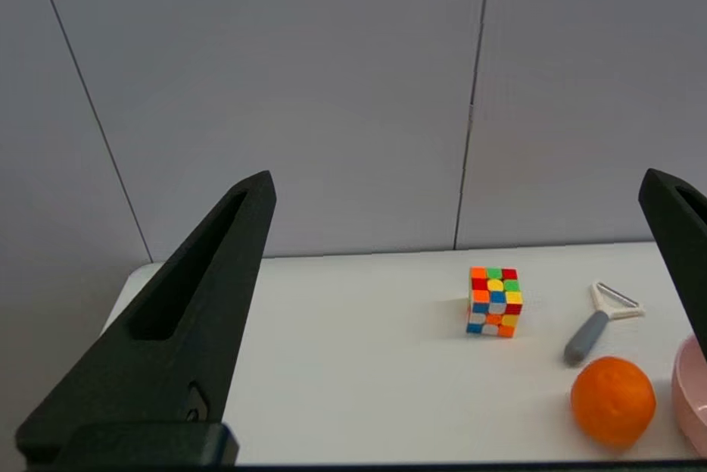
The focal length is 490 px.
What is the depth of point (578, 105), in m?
0.56
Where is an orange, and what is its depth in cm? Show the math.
Position in the image: (613, 397)
Endpoints: (588, 433), (638, 367)
Span in the image = √((638 - 588)² + (433 - 367)²) = 83 px
Actual span ≈ 7.7 cm
Depth = focal length · actual span / span in the image = 490 · 7.7 / 83 = 45.5 cm
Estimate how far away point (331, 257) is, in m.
0.67
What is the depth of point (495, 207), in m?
0.65
